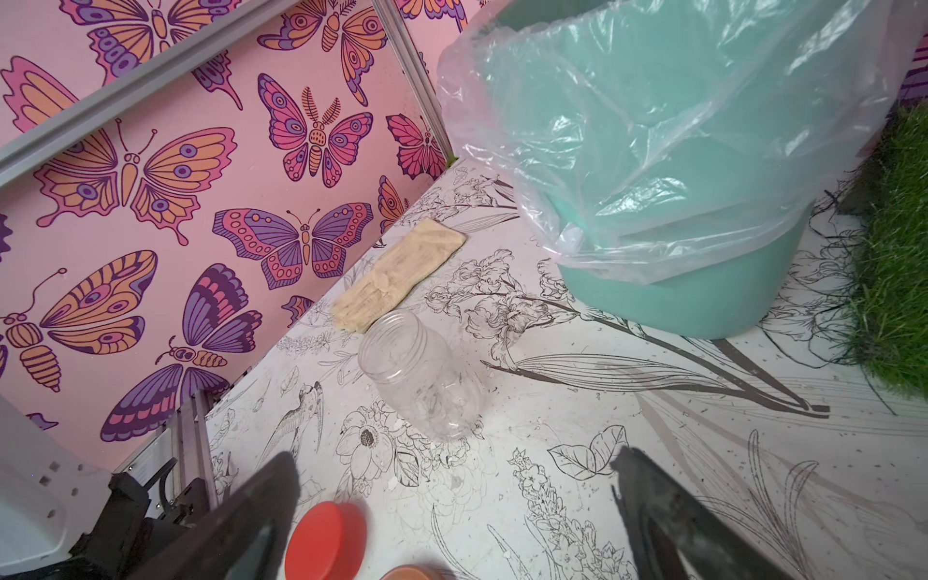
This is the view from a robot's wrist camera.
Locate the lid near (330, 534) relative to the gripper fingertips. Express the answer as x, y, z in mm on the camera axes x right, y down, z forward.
(-115, 162, 201)
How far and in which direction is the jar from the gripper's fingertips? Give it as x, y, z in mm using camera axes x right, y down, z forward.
(-25, 27, 179)
